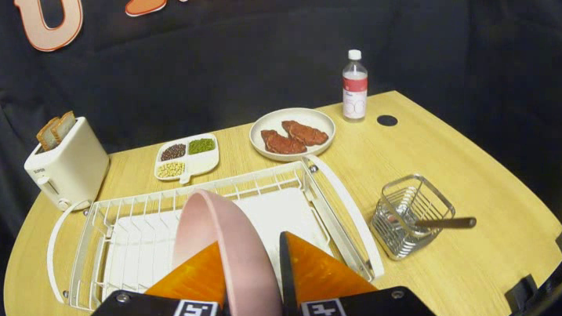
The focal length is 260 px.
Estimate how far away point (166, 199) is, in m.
0.45
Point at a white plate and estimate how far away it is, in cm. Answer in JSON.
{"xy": [308, 116], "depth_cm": 62.6}
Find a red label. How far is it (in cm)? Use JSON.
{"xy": [353, 85], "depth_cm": 54.3}
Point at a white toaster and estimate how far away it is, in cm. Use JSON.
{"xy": [67, 168], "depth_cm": 40.1}
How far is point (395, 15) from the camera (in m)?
0.64
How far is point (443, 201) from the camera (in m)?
0.26
